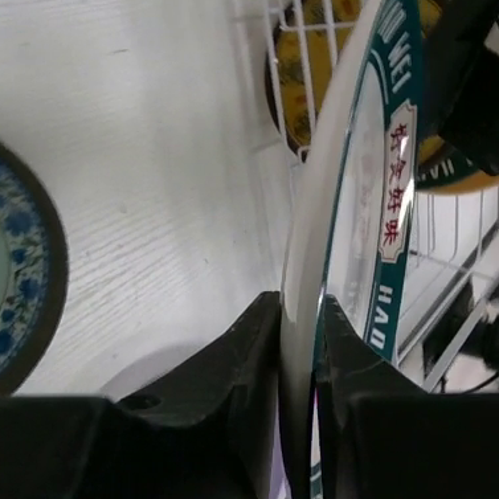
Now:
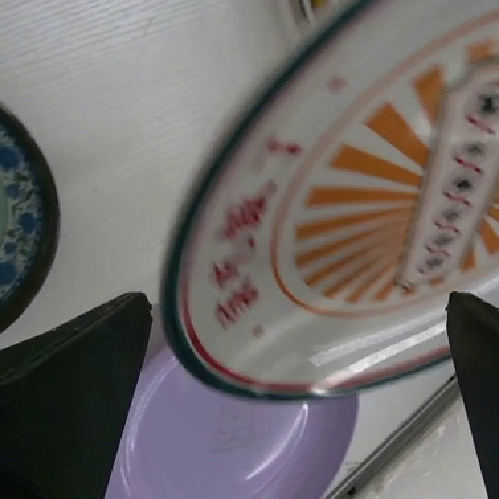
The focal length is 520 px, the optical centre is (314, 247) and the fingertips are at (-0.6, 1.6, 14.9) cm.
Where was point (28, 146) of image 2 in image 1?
[46, 211]
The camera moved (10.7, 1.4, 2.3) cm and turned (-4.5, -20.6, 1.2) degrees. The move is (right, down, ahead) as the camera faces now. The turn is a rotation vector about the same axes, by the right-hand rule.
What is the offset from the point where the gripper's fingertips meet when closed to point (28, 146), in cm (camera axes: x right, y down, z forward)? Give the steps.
Same point in image 1: (46, 211)
Lens distortion: small
With the camera's turn undone = (46, 211) rotated by (4.5, 20.6, -1.2) degrees = (251, 179)
Parallax in x = 251 − 28 = 223 px
Pixels from centre = 251 − 314 = -63 px
Depth = (focal length × move right − pixels from centre × move ahead) ÷ parallax = (520 × 10.7 − (-63) × 2.3) ÷ 223 = (5564 − (-144.9)) ÷ 223 = 5708.9 ÷ 223 = 25.6 cm
Right of the camera ≈ -14.3 cm
Down from the camera ≈ -5.0 cm
Offset = (right, down, depth) − fingertips = (-14.3, -5.0, 25.6) − (-0.6, 1.6, 14.9) = (-13.7, -6.6, 10.7) cm
Between the fingers? no
